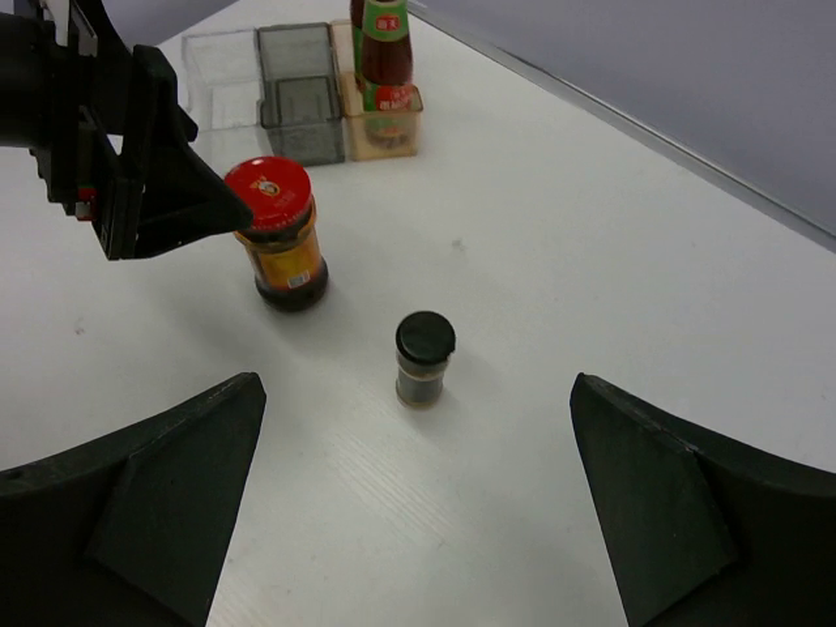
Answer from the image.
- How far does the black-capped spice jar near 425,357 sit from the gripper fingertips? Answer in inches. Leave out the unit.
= 7.5
